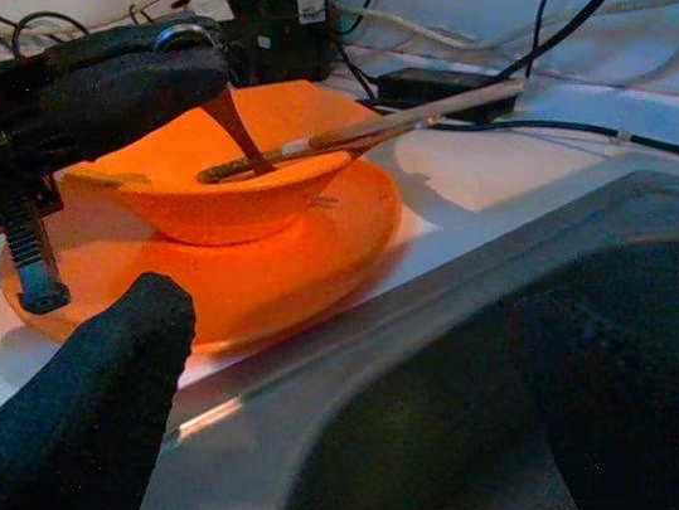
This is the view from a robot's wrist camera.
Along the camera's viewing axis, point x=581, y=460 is 7.9 cm out.
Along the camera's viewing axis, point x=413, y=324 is 23.2 cm out.
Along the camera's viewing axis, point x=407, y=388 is 22.3 cm out.
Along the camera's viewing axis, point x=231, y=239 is 27.3 cm out.
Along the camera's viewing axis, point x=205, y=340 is 19.9 cm out.
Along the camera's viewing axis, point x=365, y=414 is 20.5 cm out.
